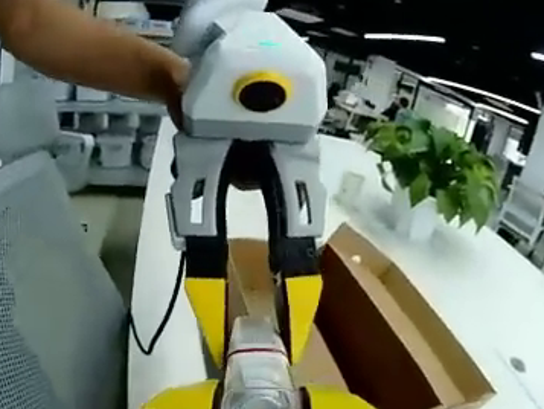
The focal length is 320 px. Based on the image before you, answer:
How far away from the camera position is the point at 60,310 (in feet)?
0.758

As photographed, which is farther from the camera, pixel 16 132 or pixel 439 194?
pixel 16 132

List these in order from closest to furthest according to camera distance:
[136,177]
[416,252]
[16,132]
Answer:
1. [416,252]
2. [16,132]
3. [136,177]

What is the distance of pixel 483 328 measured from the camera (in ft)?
1.574

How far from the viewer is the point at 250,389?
9.7cm

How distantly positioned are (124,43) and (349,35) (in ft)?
21.530

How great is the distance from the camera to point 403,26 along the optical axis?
4762 millimetres

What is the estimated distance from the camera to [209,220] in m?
0.168

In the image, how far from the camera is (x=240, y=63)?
5.35 inches

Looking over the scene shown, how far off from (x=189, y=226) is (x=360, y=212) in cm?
74.7

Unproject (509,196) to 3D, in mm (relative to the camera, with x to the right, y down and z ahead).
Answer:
(2434, -145, 2664)

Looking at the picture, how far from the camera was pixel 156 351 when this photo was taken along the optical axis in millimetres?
324

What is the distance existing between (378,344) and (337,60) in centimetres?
635.4

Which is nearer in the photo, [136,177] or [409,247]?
[409,247]

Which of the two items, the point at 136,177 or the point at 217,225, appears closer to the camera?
the point at 217,225

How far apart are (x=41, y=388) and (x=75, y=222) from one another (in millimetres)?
182

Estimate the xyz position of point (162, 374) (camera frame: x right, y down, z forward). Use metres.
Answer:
(-0.117, 0.181, 0.298)

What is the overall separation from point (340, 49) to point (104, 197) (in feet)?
18.141

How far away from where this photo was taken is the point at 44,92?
1474 mm

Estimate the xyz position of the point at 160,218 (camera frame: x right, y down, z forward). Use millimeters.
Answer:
(-216, 26, 602)

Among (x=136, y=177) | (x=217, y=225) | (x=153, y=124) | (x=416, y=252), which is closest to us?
(x=217, y=225)

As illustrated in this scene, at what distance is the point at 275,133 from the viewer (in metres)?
0.181

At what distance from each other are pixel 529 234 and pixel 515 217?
0.760 feet
